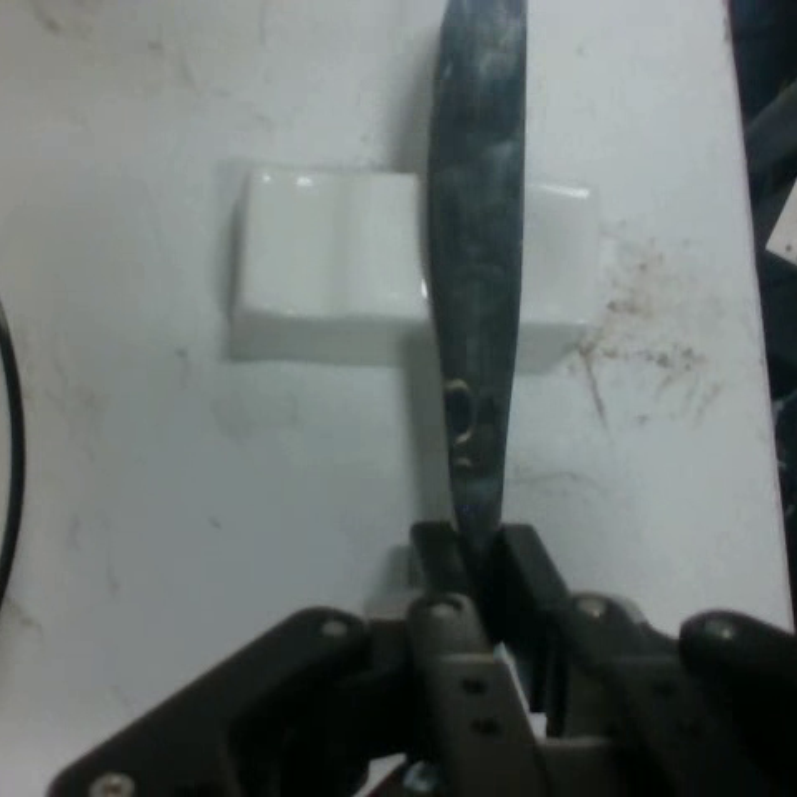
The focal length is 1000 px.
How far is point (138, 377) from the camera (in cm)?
20.6
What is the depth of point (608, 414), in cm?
21.0
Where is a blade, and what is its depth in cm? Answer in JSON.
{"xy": [479, 90], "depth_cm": 18.2}
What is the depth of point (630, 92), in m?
0.220
